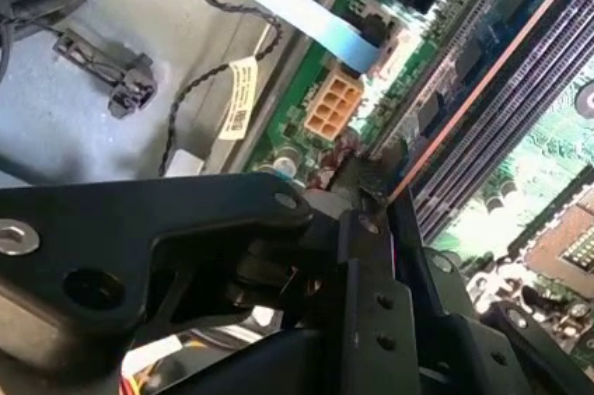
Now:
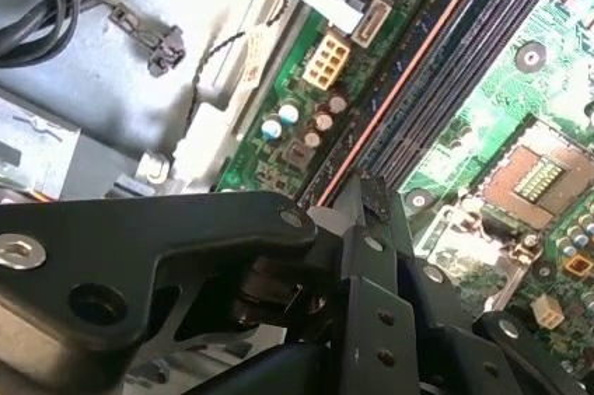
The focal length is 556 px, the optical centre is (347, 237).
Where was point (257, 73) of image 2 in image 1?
[243, 119]
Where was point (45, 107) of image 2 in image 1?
out of view
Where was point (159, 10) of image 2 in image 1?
[121, 34]
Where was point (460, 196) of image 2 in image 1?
[496, 260]
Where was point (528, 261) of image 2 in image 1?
[576, 334]
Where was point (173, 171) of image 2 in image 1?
hidden
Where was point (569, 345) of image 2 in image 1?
out of view
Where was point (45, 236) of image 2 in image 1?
on the gripper
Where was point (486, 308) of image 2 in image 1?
hidden
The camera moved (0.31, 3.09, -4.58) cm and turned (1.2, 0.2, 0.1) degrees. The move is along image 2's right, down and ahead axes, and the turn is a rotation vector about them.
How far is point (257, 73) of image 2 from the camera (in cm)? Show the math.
Match in image 1: (243, 119)
Lens distortion: small
Corrected for the turn = (243, 119) rotated by (-1.2, -0.2, -0.1) degrees = (241, 131)
Disparity in y = 131 - 73 = 58 px
Pixels from centre = 131 - 237 = -106 px
Depth = (focal length * move down - pixels from centre * move ahead) / disparity = (556 * 3.09 - (-106) * (-4.58)) / 58 = (1718.04 - 485.48) / 58 = 1232.56 / 58 = 21.3 cm
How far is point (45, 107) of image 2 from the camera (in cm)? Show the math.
Match in image 1: out of view, so can't triangulate
Depth: about 24.6 cm
